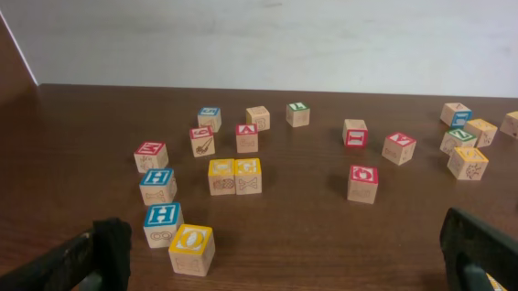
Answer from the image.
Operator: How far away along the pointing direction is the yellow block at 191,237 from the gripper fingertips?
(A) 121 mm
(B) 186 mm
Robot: (A) 121 mm
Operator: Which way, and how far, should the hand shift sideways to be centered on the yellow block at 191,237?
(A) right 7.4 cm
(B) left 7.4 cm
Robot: (B) left 7.4 cm
